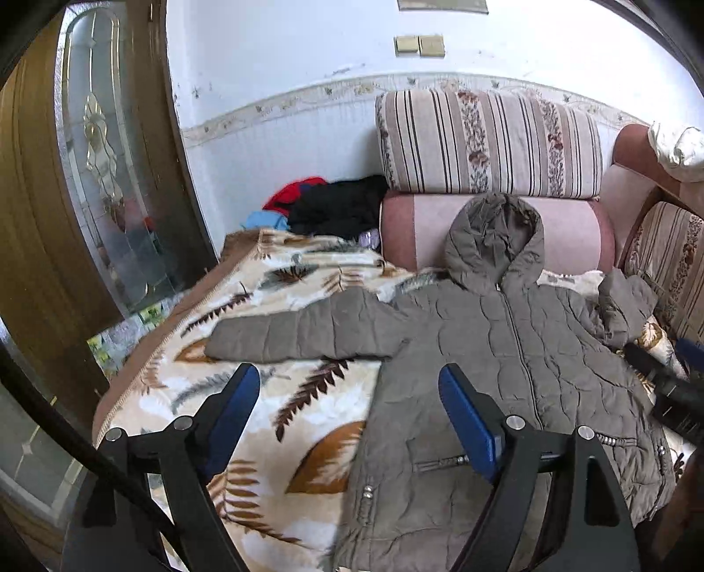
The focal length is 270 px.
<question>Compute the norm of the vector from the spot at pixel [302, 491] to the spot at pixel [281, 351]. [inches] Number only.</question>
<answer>10.1</answer>
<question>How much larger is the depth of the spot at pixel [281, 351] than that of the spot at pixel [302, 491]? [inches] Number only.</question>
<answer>7.6</answer>
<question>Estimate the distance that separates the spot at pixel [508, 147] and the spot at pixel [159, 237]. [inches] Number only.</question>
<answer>51.2</answer>
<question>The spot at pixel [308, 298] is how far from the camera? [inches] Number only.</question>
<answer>26.1</answer>
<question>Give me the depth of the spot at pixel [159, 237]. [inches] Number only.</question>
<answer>35.7</answer>
